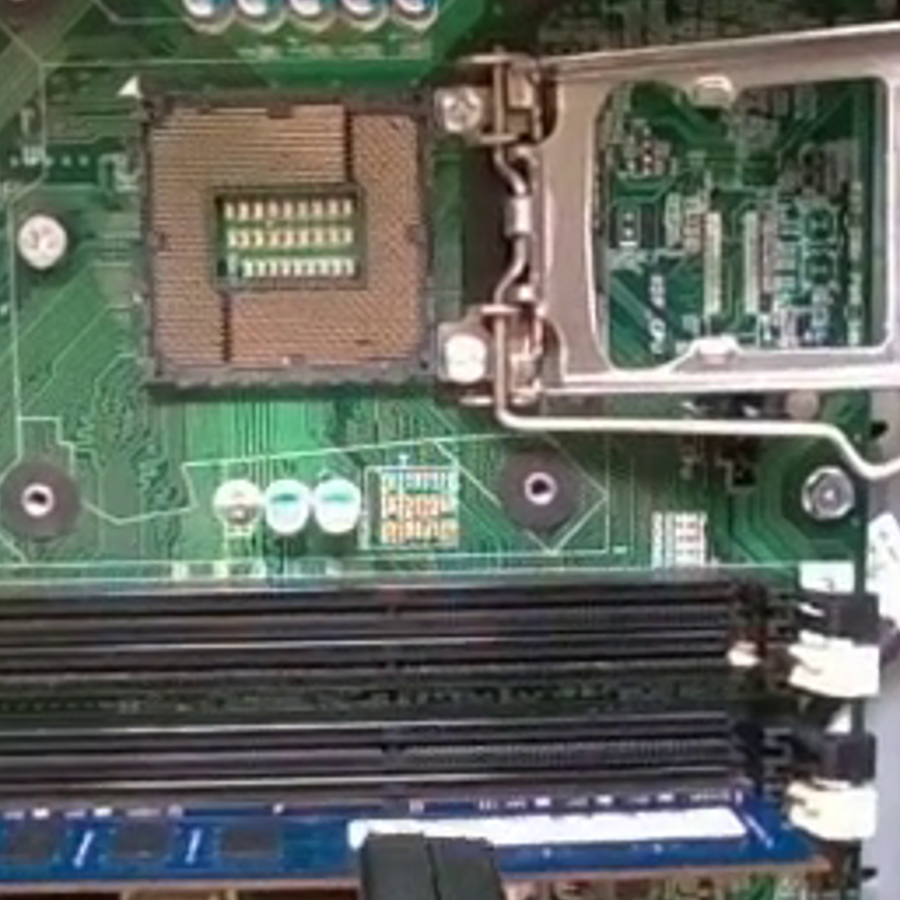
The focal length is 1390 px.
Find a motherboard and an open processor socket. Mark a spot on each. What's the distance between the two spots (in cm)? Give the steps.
Motherboard: pixel (82, 400), depth ≈ 20.6 cm
Open processor socket: pixel (278, 243), depth ≈ 20.3 cm
Offset in the image plane ≈ 3.7 cm
Depth offset = 20.6 − 20.3 = 0.3 cm
Total distance = √(offset in the image plane² + depth offset²) = √(3.7² + 0.3²) = 3.7 cm
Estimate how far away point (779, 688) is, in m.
0.202
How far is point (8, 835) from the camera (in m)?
0.197
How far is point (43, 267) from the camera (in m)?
0.202
